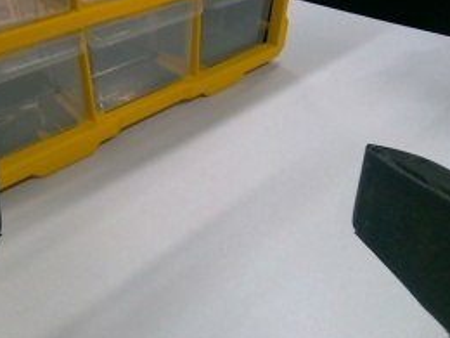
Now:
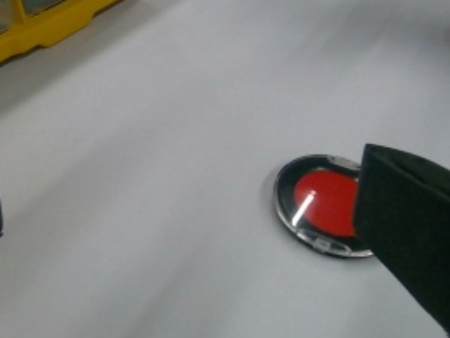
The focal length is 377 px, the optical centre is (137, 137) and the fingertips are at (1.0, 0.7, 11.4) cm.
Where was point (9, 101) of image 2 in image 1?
[182, 135]
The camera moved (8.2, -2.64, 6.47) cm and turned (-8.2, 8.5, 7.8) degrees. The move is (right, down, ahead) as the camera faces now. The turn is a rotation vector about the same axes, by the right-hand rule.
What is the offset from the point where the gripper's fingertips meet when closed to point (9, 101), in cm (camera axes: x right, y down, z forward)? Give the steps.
In image 1: (182, 135)
Lens distortion: small
Corrected for the turn = (182, 135) rotated by (8.2, -8.5, -7.8) degrees = (122, 79)
Parallax in x = 122 - 9 = 113 px
Pixels from centre = 122 - 137 = -15 px
Depth = (focal length * move right - pixels from centre * move ahead) / parallax = (377 * 8.2 - (-15) * 6.47) / 113 = (3091.4 - (-97.05)) / 113 = 3188.45 / 113 = 28.2 cm
Right of the camera = (x - centre x) * depth / focal length = (9 - 137) * 28.2 / 377 = -9.6 cm
Down from the camera = (y - centre y) * depth / focal length = (101 - 137) * 28.2 / 377 = -2.7 cm
Offset = (right, down, depth) - fingertips = (-9.6, -2.7, 28.2) - (1.0, 0.7, 11.4) = (-10.6, -3.4, 16.8) cm
Between the fingers? no
